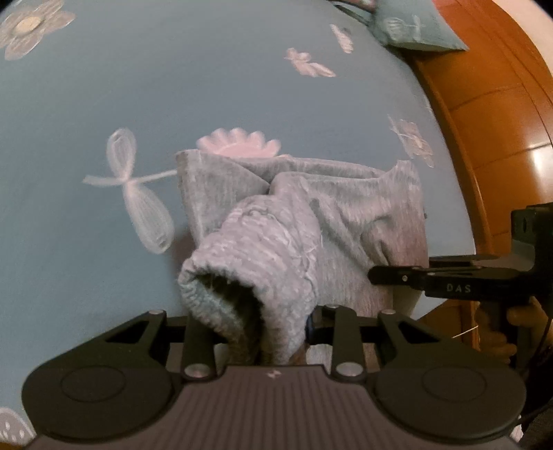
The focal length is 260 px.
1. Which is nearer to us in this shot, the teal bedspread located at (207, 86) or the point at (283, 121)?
The teal bedspread located at (207, 86).
